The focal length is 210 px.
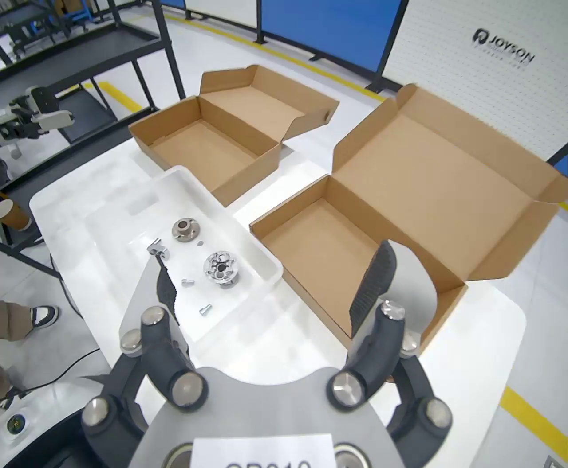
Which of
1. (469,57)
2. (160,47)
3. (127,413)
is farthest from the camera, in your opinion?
(469,57)

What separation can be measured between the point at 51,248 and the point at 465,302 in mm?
819

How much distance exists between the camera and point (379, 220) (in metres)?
0.405

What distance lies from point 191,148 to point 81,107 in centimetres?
176.4

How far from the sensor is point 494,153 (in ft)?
1.195

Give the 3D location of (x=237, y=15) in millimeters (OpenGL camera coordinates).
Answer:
(-389, 2325, -2093)

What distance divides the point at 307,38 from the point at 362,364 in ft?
8.624

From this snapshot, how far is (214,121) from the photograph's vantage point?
60.6 centimetres

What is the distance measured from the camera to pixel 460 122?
1.280ft

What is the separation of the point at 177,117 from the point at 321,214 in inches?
19.01

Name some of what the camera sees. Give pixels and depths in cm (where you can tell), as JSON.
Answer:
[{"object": "flanged hub", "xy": [186, 230], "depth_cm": 42.2}, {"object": "clear plastic tray", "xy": [111, 209]}, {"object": "small bracket", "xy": [158, 249]}, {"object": "slotted hub", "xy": [221, 267], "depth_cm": 36.3}]

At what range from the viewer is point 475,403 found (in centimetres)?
30.6

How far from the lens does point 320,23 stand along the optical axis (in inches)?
67.78

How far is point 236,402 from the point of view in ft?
0.181

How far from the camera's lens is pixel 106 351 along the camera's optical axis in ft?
1.094

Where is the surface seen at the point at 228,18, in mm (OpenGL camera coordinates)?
(-506, 2397, -2193)

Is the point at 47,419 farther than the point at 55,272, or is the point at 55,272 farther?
the point at 55,272

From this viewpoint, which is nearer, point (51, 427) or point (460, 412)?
point (460, 412)
